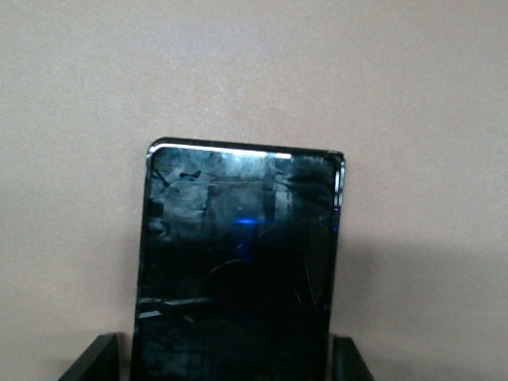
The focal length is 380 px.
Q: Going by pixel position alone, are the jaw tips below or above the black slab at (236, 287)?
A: Below
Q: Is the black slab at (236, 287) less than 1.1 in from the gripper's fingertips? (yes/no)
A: No
